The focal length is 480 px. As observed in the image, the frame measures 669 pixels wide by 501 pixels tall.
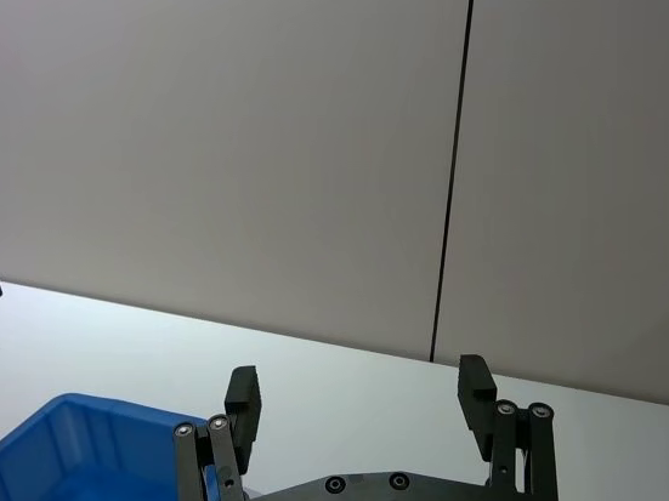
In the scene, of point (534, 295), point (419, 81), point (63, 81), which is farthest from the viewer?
point (63, 81)

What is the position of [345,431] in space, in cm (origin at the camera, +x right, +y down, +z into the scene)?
(1.1, 17.6, 46.2)

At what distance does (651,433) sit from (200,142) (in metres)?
0.580

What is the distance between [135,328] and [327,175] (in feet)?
1.064

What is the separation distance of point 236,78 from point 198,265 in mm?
244

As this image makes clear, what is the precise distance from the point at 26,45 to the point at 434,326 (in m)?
0.597

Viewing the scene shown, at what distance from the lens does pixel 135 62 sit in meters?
0.560

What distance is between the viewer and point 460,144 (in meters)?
0.477

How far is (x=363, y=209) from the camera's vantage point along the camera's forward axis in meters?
0.538

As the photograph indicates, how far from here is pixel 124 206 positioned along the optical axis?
632 millimetres

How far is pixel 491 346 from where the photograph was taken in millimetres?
551

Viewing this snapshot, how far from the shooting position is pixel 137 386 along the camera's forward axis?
0.520 metres

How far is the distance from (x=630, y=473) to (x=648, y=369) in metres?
0.125

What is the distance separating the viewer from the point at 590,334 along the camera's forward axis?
50.4 centimetres

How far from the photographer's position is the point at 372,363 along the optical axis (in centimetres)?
56.4

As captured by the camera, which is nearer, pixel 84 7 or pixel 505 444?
pixel 505 444

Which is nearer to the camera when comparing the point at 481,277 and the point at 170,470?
the point at 170,470

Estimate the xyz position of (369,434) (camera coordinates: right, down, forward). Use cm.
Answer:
(3.4, 17.8, 45.9)

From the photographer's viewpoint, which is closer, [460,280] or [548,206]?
[548,206]

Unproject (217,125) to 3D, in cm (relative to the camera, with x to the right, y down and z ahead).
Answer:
(-13.5, -14.5, 55.7)

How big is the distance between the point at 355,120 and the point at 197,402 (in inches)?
13.29

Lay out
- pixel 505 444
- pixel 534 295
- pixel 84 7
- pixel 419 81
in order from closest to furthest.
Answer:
pixel 505 444, pixel 419 81, pixel 534 295, pixel 84 7

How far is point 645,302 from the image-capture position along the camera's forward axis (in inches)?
18.50
